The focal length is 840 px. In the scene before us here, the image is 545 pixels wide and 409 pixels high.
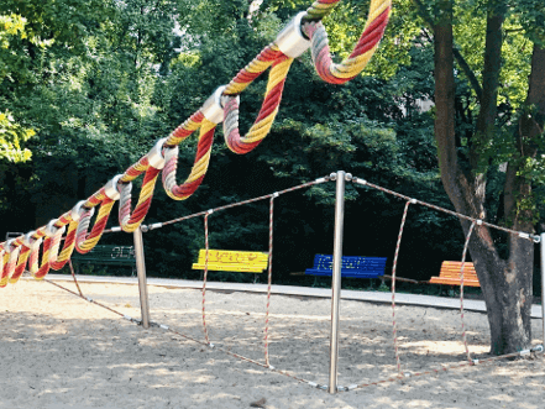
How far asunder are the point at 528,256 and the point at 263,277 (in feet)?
34.2

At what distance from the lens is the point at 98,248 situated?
1777 cm

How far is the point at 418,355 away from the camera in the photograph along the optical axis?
875 centimetres

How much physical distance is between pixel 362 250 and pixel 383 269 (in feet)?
10.2

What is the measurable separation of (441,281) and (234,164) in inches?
289

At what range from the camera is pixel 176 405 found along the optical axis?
235 inches

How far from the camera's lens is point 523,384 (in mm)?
7385

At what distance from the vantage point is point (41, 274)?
509cm

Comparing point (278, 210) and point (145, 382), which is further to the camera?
point (278, 210)

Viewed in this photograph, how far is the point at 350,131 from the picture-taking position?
18796mm

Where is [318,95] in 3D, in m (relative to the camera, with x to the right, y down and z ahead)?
(1.06, -2.54, 19.60)

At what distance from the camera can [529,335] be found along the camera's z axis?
29.4 ft

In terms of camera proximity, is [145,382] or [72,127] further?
[72,127]

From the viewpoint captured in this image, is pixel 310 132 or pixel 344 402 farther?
pixel 310 132

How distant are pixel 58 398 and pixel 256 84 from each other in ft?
45.8

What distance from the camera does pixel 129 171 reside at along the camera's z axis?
12.6 feet

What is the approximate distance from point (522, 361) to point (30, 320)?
5704 millimetres

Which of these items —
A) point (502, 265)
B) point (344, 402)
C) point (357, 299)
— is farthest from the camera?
point (357, 299)

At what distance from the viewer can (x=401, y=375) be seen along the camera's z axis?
273 inches

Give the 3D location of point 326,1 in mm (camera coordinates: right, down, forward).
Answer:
(132, -493, 2034)

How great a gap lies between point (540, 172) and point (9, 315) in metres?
6.62

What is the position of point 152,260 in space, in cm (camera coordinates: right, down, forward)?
(-285, 132, 1980)

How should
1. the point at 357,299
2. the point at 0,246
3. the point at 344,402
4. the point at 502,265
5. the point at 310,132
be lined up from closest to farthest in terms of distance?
the point at 0,246
the point at 344,402
the point at 502,265
the point at 357,299
the point at 310,132
